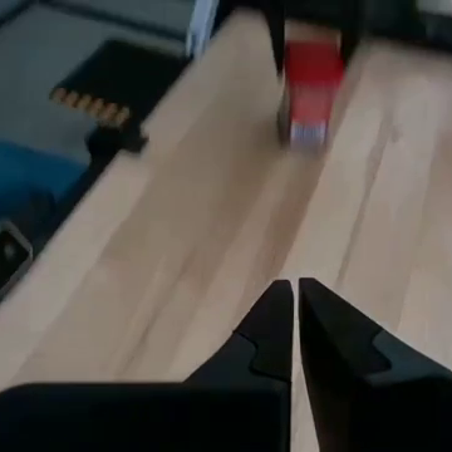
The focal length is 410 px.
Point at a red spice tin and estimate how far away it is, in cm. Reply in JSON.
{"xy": [313, 63], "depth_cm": 33.3}
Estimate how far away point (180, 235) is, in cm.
33.6
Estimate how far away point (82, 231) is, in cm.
33.7
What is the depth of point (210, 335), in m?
0.290
